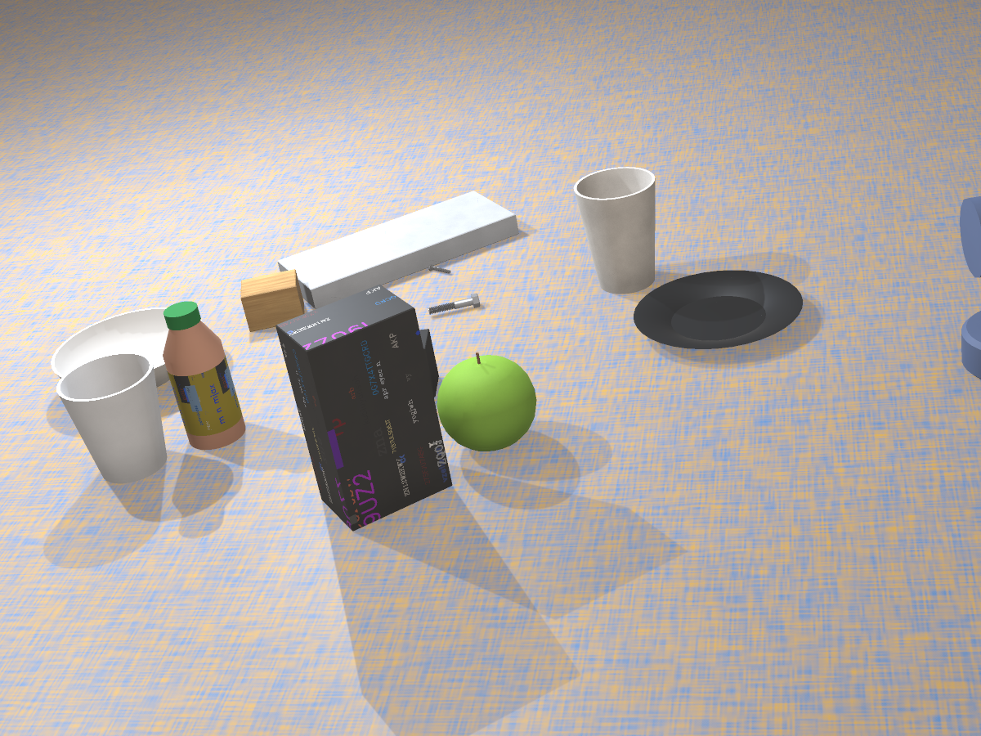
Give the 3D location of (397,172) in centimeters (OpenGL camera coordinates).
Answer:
(-11.7, 24.6, -185.8)

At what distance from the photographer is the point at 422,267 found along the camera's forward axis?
1.585 meters

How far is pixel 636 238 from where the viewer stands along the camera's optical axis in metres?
1.424

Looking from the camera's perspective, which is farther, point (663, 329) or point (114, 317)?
point (114, 317)

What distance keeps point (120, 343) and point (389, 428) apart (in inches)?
18.64

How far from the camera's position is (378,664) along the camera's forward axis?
3.356ft

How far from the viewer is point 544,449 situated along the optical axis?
123.1 centimetres

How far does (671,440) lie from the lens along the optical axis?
1211mm

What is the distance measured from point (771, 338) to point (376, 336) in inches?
15.80

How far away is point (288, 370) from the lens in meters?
1.155

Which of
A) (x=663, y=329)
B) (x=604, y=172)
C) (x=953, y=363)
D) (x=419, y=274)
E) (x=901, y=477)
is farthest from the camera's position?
(x=419, y=274)

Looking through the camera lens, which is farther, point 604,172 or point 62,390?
point 604,172

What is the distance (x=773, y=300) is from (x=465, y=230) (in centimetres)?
37.9

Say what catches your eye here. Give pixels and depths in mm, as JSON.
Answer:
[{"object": "box", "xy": [399, 248], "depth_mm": 1587}, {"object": "bottle", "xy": [201, 379], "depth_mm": 1290}]

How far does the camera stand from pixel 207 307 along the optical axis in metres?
1.594

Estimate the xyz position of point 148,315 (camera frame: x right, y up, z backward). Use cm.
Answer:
(-35.3, 5.4, -151.7)

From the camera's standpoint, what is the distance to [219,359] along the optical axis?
129.7 centimetres

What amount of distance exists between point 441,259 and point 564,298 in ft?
0.597
